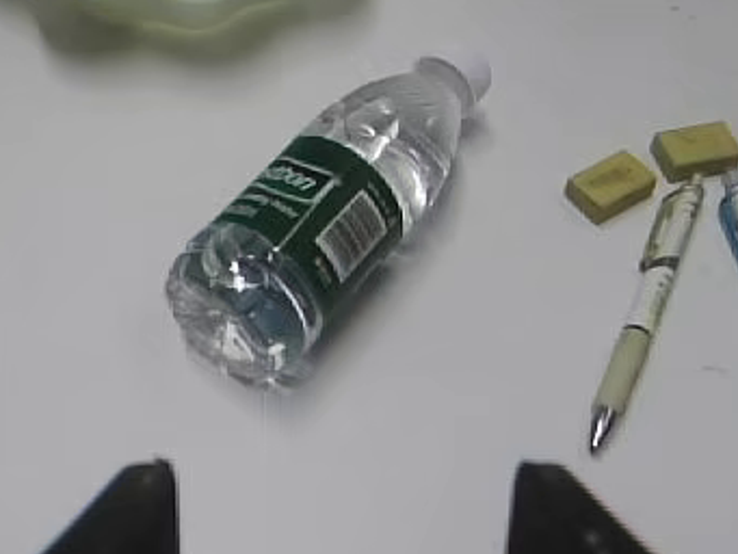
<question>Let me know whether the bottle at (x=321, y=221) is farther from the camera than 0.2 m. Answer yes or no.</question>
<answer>yes</answer>
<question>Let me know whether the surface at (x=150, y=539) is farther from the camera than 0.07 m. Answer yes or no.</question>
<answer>yes</answer>
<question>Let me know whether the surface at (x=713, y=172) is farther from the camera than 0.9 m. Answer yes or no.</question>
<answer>no</answer>
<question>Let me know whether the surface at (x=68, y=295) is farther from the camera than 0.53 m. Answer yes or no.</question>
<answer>no</answer>
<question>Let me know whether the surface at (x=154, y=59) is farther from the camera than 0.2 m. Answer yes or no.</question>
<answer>yes</answer>
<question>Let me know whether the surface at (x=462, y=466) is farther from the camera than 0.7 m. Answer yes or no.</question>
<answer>no</answer>
